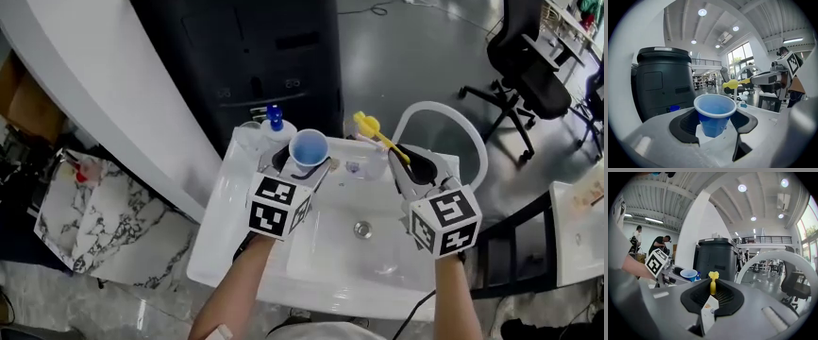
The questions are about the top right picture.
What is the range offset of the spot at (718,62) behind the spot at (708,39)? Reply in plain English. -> Depth difference is 2.20 metres.
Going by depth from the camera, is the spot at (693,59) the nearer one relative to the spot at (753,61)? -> Nope.
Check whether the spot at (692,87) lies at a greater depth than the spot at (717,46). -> Nope.
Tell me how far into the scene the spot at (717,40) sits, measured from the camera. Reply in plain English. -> It's about 4.46 metres away.
